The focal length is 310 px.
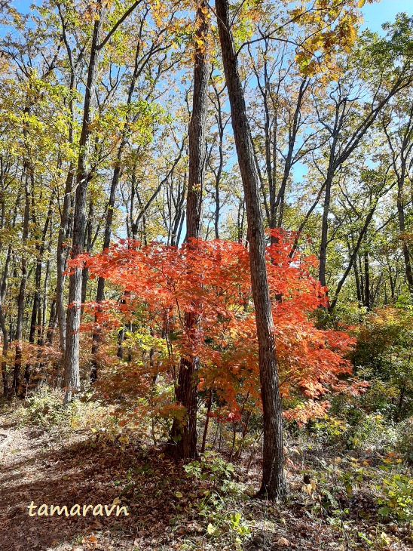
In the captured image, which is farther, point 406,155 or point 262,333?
point 406,155

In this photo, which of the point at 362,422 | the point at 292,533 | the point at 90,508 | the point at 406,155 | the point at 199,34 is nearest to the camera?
the point at 292,533

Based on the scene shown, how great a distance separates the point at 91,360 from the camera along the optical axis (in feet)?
41.2

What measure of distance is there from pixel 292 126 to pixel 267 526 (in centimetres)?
1452

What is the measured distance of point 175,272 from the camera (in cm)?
434

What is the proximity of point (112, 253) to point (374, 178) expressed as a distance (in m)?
16.2

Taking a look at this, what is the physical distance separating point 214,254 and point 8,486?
4869 millimetres

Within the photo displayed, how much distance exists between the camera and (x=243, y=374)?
408cm

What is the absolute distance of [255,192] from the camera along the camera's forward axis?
4004 mm

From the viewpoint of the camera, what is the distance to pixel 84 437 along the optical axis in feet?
21.2

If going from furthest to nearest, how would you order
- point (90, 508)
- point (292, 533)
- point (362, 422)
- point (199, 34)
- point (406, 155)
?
point (406, 155), point (362, 422), point (199, 34), point (90, 508), point (292, 533)

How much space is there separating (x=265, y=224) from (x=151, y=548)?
18.3 metres

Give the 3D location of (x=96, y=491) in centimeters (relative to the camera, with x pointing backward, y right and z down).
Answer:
(-426, -154, 301)

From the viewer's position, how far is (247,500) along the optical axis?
3676 mm

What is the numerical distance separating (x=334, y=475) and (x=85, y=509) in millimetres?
3297

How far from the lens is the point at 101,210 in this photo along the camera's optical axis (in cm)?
1761

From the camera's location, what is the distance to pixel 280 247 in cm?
454

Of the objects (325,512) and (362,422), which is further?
(362,422)

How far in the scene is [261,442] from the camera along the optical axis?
18.9ft

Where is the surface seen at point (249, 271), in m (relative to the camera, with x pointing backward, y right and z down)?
(-4.39, 0.61, -0.06)

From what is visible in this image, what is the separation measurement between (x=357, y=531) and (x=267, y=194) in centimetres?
1759

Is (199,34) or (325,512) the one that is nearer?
(325,512)

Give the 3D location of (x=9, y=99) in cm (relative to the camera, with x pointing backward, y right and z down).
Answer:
(-830, -536, -478)
